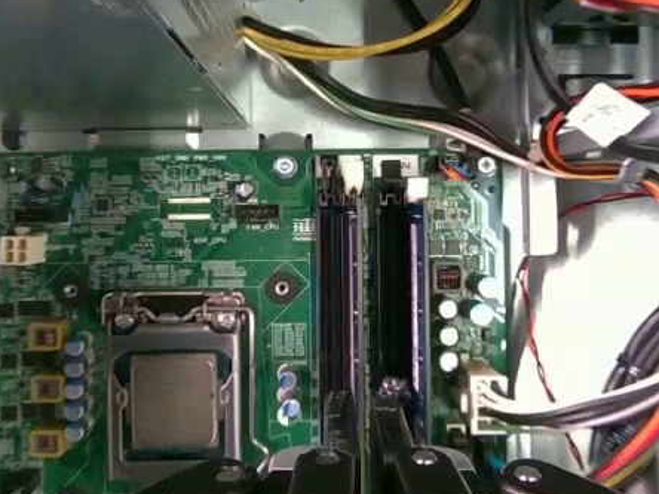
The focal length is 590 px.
In this image, the depth of the green motherboard at [82, 325] is roughly 8.2 inches.
Side to side, the width of the square metal processor socket is about 1.2 inches.
A straight line from the green motherboard at [82, 325] to the square metal processor socket at [174, 387] would be 1.6 inches long.
